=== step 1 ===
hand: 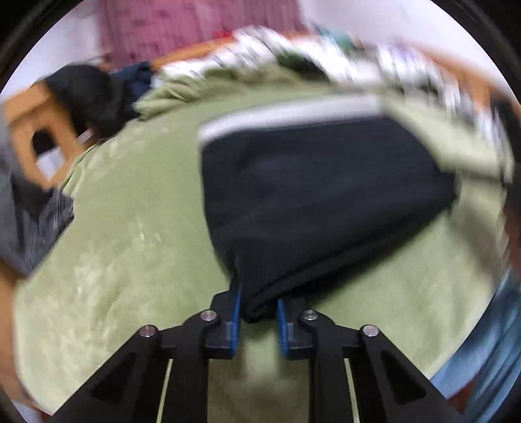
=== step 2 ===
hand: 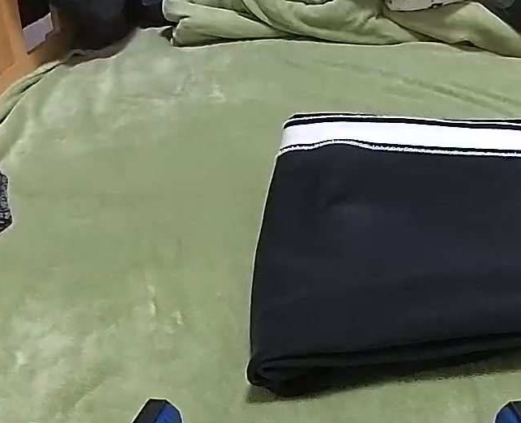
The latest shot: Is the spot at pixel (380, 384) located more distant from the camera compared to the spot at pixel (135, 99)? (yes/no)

no

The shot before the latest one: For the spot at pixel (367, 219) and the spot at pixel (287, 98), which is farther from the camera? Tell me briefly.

The spot at pixel (287, 98) is farther.

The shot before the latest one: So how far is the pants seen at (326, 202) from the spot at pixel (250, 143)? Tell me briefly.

Around 0.130 metres.

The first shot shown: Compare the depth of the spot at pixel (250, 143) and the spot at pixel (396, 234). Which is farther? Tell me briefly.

My answer is the spot at pixel (250, 143).

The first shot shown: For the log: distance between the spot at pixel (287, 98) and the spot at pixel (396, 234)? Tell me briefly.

Close to 0.571 metres.

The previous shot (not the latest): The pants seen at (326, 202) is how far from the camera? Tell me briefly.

Looks like 0.151 metres.

